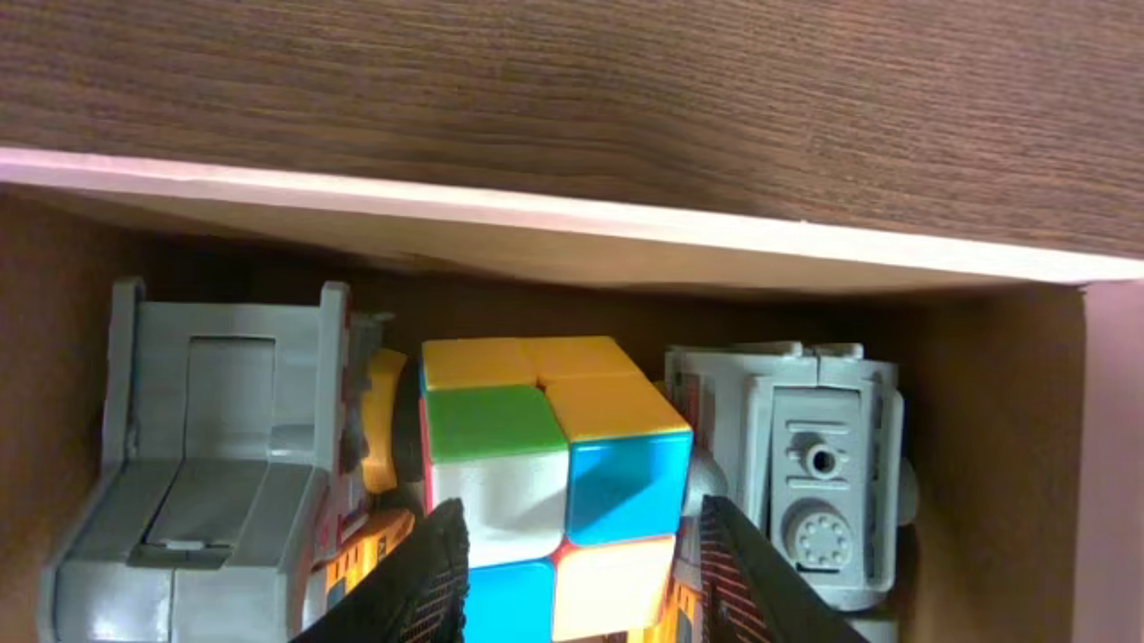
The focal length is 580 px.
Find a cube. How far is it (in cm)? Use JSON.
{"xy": [490, 431], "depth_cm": 11.7}
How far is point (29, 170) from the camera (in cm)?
8.7
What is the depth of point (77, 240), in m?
0.113
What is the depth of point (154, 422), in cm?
11.5
